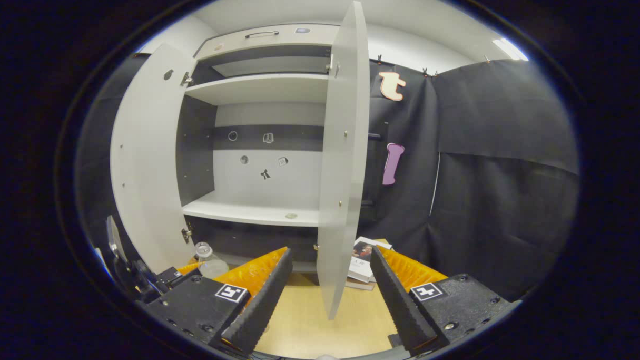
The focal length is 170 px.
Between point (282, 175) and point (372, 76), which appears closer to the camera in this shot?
point (282, 175)

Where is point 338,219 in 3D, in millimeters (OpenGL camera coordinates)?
(25, -62, -227)

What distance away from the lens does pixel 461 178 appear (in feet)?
2.48

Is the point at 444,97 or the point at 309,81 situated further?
the point at 444,97

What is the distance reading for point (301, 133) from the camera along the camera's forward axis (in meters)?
0.63

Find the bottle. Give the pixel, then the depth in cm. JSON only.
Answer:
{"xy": [208, 262], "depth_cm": 30.2}

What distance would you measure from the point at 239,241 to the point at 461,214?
1.24 meters

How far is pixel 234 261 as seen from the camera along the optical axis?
1.657 ft

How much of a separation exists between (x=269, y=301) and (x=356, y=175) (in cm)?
15.3

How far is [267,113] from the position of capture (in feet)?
1.97

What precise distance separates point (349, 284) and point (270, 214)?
43.9 centimetres

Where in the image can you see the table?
(315,322)

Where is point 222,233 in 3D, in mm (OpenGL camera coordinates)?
(-457, -274, -648)

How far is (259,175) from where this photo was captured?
2.135 ft

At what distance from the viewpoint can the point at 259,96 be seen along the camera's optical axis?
515 mm

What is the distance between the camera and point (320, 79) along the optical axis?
0.39 metres

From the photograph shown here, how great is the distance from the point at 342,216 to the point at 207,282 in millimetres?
174

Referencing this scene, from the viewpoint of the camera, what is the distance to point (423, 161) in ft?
3.15

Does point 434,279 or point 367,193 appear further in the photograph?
point 367,193
